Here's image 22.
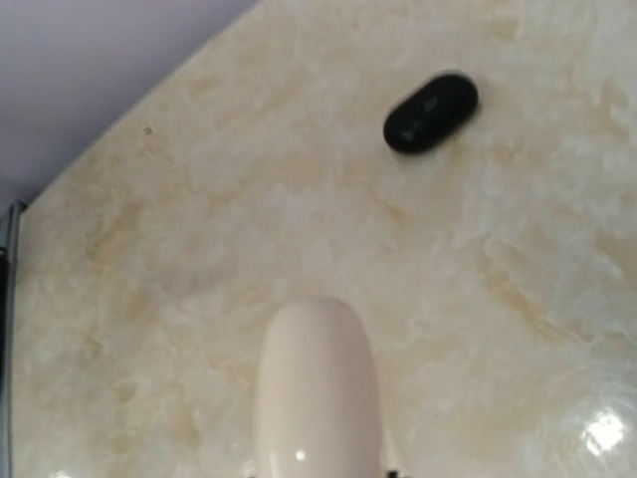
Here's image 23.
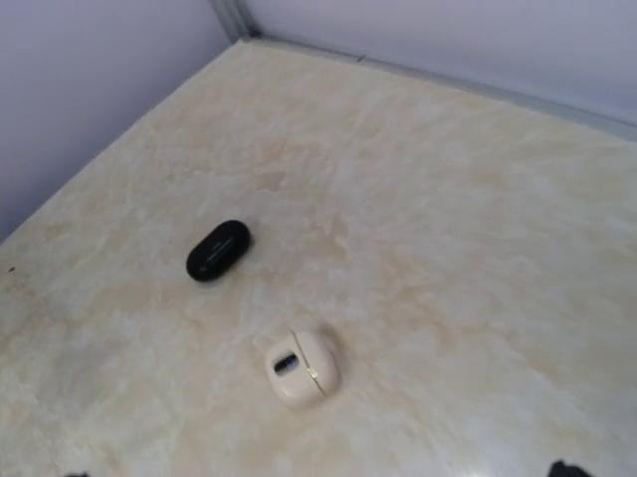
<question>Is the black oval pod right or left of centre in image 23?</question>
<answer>Left.</answer>
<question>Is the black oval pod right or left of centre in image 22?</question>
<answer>Right.</answer>
